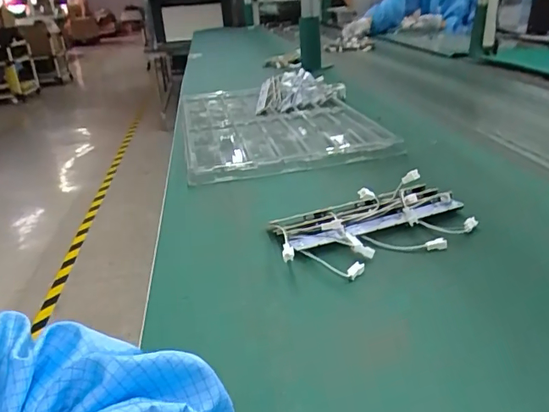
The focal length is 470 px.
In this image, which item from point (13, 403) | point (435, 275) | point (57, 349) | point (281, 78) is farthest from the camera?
point (281, 78)

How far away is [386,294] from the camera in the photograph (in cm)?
40.5

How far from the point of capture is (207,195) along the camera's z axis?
66.5 centimetres

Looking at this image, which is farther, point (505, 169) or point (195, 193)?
point (195, 193)

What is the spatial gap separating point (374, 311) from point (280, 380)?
10.1 centimetres

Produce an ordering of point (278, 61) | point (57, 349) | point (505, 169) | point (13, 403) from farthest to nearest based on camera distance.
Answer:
point (278, 61)
point (505, 169)
point (57, 349)
point (13, 403)

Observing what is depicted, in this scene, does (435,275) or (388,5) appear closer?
(435,275)

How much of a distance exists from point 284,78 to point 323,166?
15.58 inches

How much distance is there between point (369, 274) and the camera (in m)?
0.428

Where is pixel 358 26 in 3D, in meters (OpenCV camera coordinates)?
(0.356, -0.757, 2.001)

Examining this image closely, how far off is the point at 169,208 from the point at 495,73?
880 mm

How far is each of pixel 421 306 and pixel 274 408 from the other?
0.158 meters

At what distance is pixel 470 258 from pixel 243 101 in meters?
0.707

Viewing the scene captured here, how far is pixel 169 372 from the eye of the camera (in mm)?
230

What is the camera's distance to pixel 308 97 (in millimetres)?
994

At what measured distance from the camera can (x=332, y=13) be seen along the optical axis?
102.23 inches

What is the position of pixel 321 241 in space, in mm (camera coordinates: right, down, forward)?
(46, 34, 462)

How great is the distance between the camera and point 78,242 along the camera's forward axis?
2.045 metres

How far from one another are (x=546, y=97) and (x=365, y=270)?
75.9cm

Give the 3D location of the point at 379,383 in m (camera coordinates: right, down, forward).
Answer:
(0.072, 0.121, 0.324)

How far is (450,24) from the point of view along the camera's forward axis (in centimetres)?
203.3

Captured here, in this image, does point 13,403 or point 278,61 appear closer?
point 13,403

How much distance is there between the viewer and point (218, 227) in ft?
2.364
